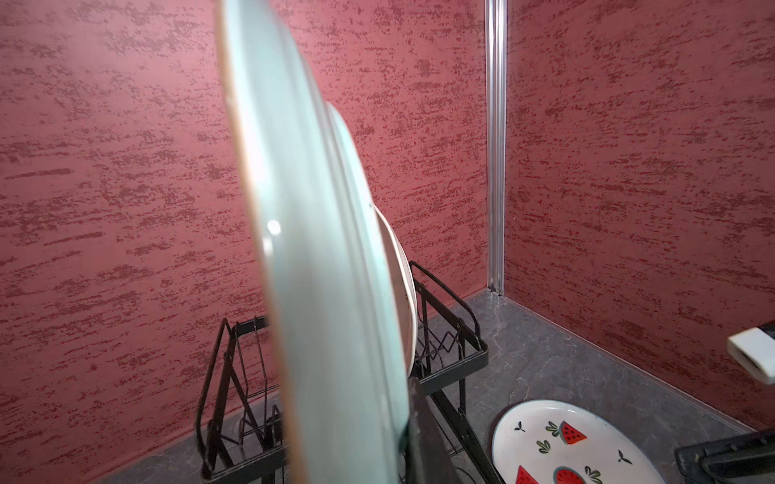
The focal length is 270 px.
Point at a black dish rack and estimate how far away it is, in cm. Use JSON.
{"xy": [461, 365], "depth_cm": 26.3}
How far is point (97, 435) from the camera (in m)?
0.475
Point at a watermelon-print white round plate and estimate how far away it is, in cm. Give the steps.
Position in the image: (555, 444)
Edge pixels: (492, 442), (631, 442)
Size in the image = 631 - 492 = 139 px
Real size ~ 19.5 cm
Depth = focal length * real size / size in the image = 270 * 19.5 / 139 = 37.9 cm
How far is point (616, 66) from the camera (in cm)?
47.2
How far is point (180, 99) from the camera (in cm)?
40.8
